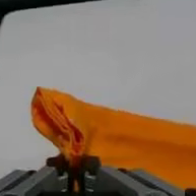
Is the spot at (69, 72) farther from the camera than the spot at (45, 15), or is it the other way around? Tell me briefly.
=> The spot at (45, 15), I'd say.
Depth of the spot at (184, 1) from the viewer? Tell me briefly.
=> Its depth is about 59.6 cm.
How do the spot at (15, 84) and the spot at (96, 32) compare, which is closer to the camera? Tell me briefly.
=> The spot at (15, 84) is nearer the lens.
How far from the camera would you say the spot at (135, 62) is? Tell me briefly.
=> Around 45.5 cm.
